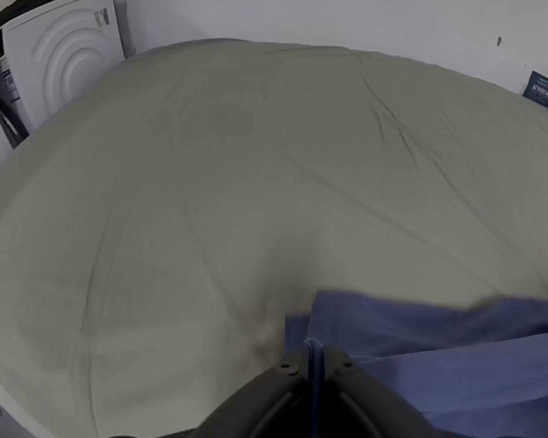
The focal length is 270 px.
> Looking at this photo, is point (431, 166) farther from the camera than point (371, 118)?
A) No B) Yes
A)
> Depth reading at point (439, 85)?
A) 11.1 inches B) 5.2 inches C) 23.9 inches D) 51.2 inches
C)
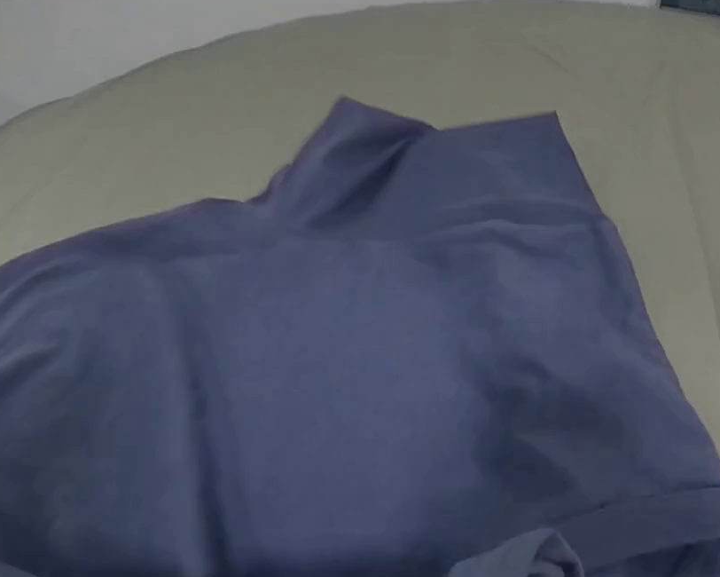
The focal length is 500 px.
> Looking at this photo, is point (265, 477) farther from the camera than point (138, 375)?
A) Yes B) No
B)
> Depth reading at point (290, 241)?
A) 5.4 inches B) 11.1 inches
B)
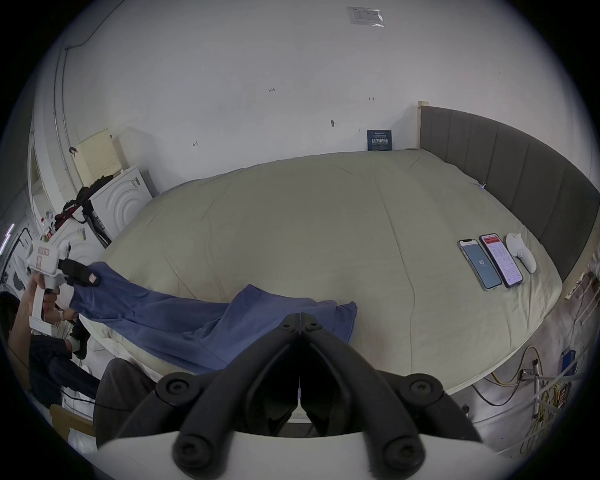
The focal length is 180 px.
> Looking at this photo, is point (186, 163) farther from the camera than point (181, 244)?
A) No B) Yes
B)
> Depth reading at point (437, 174)?
A) 22.5 inches B) 10.6 inches
A)
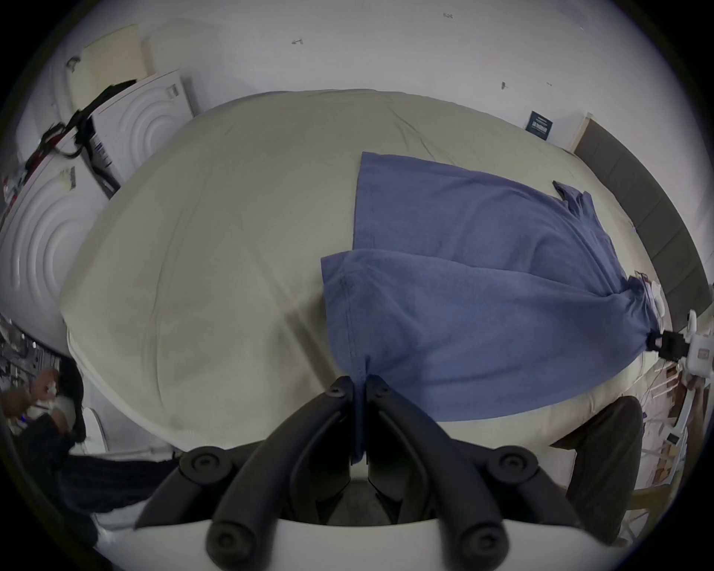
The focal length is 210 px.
> Looking at this photo, is point (252, 233) farther from the camera than point (497, 424)?
A) Yes B) No
A)
> Depth reading at point (208, 428)?
A) 5.0 inches B) 2.4 inches
A)
